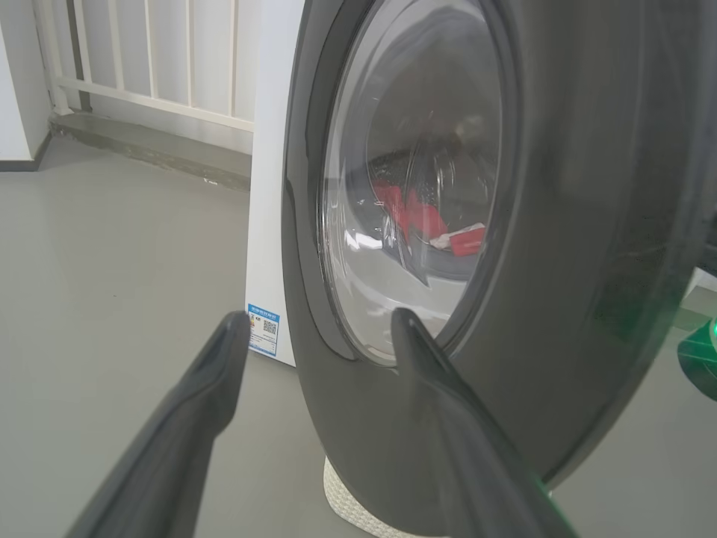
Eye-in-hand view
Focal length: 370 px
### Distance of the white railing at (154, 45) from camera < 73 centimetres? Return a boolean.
False

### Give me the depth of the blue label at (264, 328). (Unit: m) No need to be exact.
~0.66 metres

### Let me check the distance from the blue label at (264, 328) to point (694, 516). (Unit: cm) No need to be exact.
~89 centimetres

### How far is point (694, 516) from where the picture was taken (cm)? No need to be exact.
~70 centimetres

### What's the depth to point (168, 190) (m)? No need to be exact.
~1.15 metres

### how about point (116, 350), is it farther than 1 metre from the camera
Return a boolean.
False

